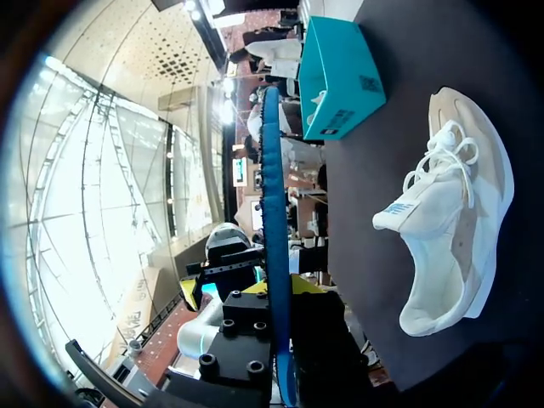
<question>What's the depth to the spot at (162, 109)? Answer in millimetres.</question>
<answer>4427 mm.</answer>
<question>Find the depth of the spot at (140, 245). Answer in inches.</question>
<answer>142.8 in.</answer>
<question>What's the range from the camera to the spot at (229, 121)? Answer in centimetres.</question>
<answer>577.6 cm.</answer>
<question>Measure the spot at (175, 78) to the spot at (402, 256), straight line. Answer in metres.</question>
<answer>7.136 m.</answer>
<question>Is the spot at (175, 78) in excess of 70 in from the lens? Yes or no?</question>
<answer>Yes.</answer>
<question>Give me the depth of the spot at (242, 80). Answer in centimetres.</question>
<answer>493.0 cm.</answer>
